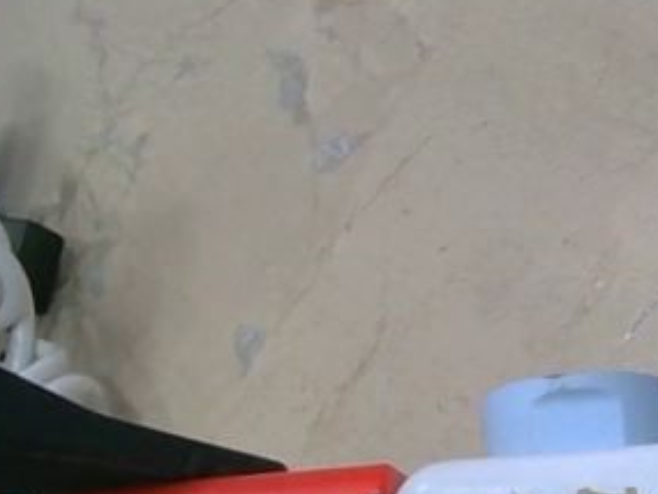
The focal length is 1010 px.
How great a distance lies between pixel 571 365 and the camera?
250 millimetres

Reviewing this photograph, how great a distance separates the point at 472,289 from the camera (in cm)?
28.5

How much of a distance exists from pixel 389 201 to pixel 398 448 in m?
0.079

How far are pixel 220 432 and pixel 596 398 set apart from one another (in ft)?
0.697

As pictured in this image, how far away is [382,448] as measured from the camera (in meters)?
0.294

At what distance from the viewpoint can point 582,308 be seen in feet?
0.832

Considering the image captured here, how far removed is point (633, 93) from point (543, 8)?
0.157ft

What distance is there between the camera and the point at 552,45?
28.7cm

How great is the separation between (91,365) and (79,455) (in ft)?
0.869

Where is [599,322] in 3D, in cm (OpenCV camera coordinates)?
(6.8, 1.9, 24.8)

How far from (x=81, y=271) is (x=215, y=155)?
87 millimetres

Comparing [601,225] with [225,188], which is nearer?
[601,225]

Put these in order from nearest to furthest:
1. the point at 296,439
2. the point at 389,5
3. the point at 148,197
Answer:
the point at 296,439
the point at 389,5
the point at 148,197

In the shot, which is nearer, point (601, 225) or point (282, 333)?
point (601, 225)

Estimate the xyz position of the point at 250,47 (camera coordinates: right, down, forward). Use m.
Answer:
(-0.027, -0.074, 0.403)

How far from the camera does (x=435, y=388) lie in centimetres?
28.5

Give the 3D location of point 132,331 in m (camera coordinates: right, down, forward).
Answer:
(-0.070, 0.032, 0.407)

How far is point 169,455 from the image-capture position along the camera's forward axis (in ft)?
0.566

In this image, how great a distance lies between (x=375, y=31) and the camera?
0.350 meters

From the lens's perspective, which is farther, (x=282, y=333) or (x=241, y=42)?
(x=241, y=42)

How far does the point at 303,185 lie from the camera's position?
1.164ft

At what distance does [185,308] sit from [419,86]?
123 millimetres

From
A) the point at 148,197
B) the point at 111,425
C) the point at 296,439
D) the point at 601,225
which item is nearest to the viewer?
the point at 111,425
